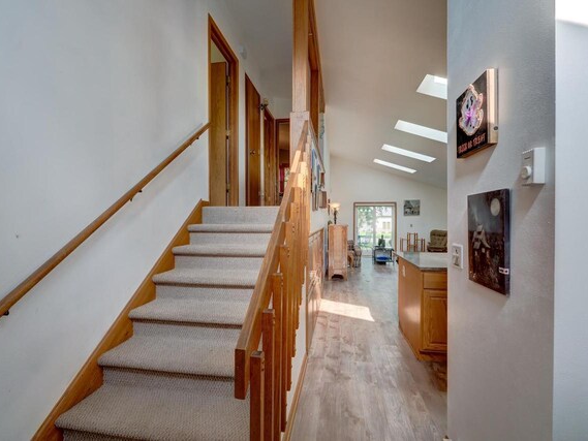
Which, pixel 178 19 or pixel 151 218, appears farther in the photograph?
pixel 178 19

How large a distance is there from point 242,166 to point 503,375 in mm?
3666

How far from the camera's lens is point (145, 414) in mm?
1382

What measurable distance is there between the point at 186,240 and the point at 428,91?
4043 mm

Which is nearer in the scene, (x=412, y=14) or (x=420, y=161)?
(x=412, y=14)

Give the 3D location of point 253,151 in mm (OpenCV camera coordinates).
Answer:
(-652, -1115, 4611)

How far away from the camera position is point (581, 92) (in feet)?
2.70

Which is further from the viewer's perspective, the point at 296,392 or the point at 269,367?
the point at 296,392

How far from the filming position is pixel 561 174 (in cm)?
82

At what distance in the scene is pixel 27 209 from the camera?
1.25m

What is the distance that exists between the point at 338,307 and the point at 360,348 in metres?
1.46

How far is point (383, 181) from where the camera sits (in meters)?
10.8

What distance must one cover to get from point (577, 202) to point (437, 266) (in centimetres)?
199

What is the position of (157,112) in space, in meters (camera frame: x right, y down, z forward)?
(-1.06, -0.84, 2.21)

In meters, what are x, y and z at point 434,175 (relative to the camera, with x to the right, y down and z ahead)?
(4.27, -1.39, 8.78)

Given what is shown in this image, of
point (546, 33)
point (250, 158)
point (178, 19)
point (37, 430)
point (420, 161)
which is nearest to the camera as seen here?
point (546, 33)

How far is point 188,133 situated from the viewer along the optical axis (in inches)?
106

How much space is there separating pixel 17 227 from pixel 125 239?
65cm

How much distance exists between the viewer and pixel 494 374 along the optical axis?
1161 millimetres

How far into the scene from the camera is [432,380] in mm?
2410

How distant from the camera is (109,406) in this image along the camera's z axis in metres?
1.44

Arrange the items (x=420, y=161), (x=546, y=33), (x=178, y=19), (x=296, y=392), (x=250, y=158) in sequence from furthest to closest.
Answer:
(x=420, y=161) > (x=250, y=158) > (x=178, y=19) > (x=296, y=392) > (x=546, y=33)

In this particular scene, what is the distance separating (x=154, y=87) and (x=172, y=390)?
81.6 inches
